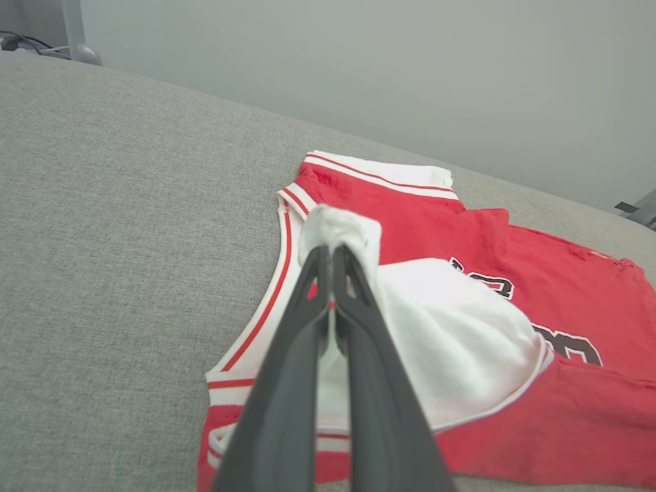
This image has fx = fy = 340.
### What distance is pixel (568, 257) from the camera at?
0.37 metres

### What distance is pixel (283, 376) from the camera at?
0.06 metres

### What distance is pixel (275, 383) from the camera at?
0.06 metres

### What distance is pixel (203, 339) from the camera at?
0.19 metres

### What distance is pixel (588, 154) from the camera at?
0.67 metres

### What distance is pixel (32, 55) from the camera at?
0.31 metres

